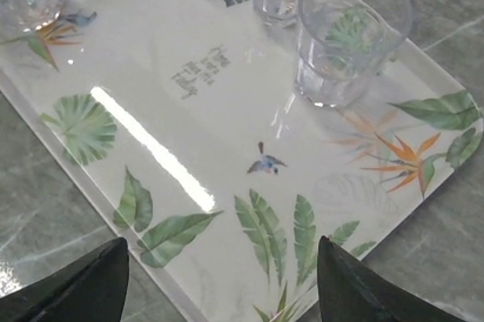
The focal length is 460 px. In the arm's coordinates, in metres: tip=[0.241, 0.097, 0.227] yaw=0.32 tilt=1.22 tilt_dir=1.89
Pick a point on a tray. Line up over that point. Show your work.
Tray: at (155, 91)
Spot straight below the gripper: (230, 314)
Gap right in the picture ≈ -0.067 m
Gap up in the picture ≈ 0.191 m
Picture right, in the arm's axes = (cos(yaw), sin(yaw)) = (cos(0.32), sin(0.32)) = (0.949, 0.315)
Picture up, in the arm's axes = (-sin(yaw), cos(yaw)) = (-0.315, 0.949)
Move = gap right · picture right + gap up · picture up = -0.067 · (0.949, 0.315) + 0.191 · (-0.315, 0.949) = (-0.124, 0.160) m
Goal = tip + move = (0.241, 0.097) + (-0.124, 0.160) = (0.117, 0.257) m
Distance to move = √((-0.124)² + 0.160²) = 0.202 m
Already lined up (within 0.02 m)? 0.202 ≥ 0.02, so no
